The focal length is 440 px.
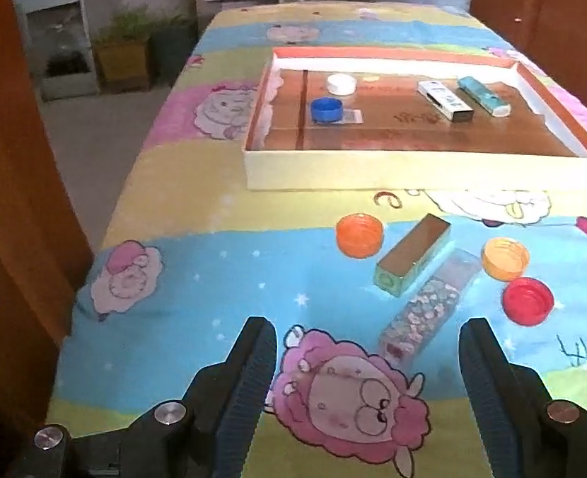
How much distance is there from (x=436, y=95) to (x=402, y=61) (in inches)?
3.31

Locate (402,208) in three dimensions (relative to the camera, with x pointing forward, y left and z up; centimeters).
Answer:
(30.4, -7.7, 2.2)

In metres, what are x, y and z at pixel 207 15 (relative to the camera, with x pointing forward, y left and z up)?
(1.576, 0.378, 0.879)

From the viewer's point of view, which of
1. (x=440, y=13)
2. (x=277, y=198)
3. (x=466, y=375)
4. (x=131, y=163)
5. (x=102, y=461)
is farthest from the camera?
(x=131, y=163)

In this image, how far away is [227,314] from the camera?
245 mm

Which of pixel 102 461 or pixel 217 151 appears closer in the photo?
pixel 102 461

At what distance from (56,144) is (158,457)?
5.667ft

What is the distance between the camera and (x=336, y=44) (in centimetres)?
56.5

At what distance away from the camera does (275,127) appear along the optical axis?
389 millimetres

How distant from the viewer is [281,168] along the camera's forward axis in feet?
1.015

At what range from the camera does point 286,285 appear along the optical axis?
0.850ft

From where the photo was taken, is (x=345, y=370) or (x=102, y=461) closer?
(x=102, y=461)

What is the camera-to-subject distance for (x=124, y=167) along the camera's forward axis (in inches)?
53.30

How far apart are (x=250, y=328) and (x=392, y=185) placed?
229mm

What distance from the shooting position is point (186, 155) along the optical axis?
36.9 cm

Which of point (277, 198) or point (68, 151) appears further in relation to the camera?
point (68, 151)

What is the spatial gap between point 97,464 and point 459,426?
0.564ft

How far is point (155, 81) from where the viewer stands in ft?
5.707

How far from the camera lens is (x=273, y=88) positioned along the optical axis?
0.446 metres

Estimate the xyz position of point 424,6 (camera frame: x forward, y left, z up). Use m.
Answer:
(0.758, -0.249, 0.466)

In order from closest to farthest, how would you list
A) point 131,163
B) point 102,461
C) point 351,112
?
1. point 102,461
2. point 351,112
3. point 131,163

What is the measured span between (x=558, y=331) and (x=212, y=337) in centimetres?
19.9

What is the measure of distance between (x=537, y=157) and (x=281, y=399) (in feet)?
0.831
